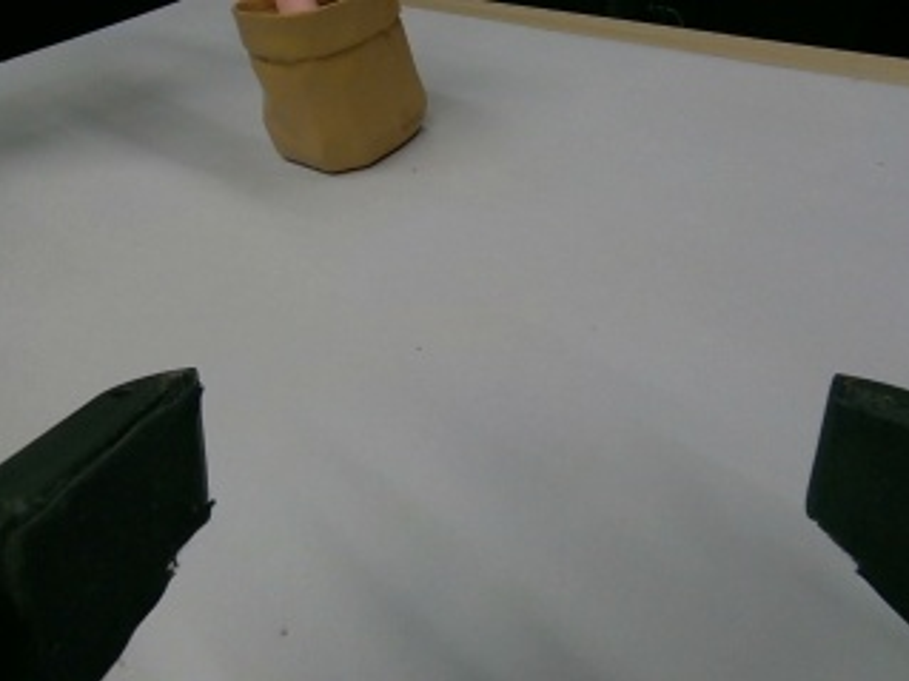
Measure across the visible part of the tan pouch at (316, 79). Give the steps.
Real size ≈ 7.3 cm
Edge pixels: (266, 94), (408, 53)
Size in pixels = √((408 - 266)² + (94 - 53)²) = 148 px
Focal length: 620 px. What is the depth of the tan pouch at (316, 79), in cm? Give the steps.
Depth = focal length · real size / size in pixels = 620 · 7.3 / 148 = 30.6 cm
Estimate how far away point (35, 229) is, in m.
0.316
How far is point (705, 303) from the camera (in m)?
0.210
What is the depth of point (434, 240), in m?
0.260
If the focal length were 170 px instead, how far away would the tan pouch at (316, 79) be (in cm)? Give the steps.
Depth = focal length · real size / size in pixels = 170 · 7.3 / 148 = 8.4 cm
